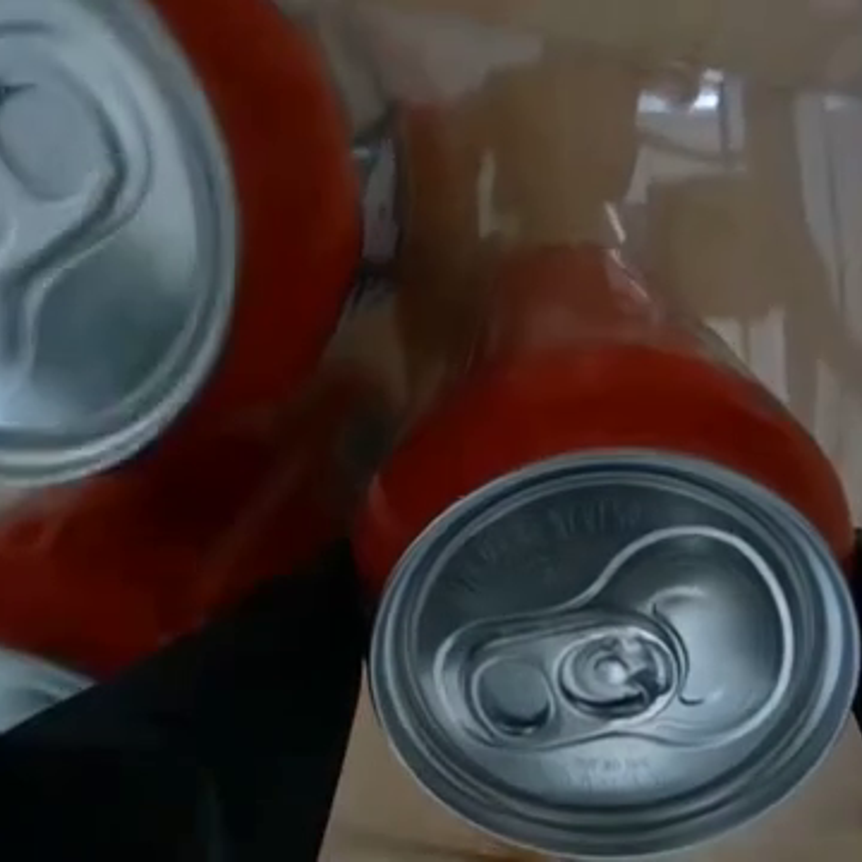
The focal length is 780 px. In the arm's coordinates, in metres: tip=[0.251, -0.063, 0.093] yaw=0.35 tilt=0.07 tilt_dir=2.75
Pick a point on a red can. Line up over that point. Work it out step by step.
Red can: pixel (611, 611)
Going straight down, the gripper lands at: (580, 573)
Error right in the picture ≈ 0.003 m
Error up in the picture ≈ 0.008 m, ignoring height (the point only appears below the landing spot because of the viewpoint)
Picture right, in the arm's axes = (cos(yaw), sin(yaw)) = (cos(0.35), sin(0.35)) = (0.939, 0.343)
Picture up, in the arm's axes = (-sin(yaw), cos(yaw)) = (-0.343, 0.939)
Move = error right × picture right + error up × picture up = 0.003 × (0.939, 0.343) + 0.008 × (-0.343, 0.939) = (0.000, 0.009) m
Goal = tip + move = (0.251, -0.063) + (0.000, 0.009) = (0.251, -0.054) m
Distance to move = √(0.000² + 0.009²) = 0.009 m
Lined up before moving (within 0.02 m)? 0.009 < 0.02, so yes
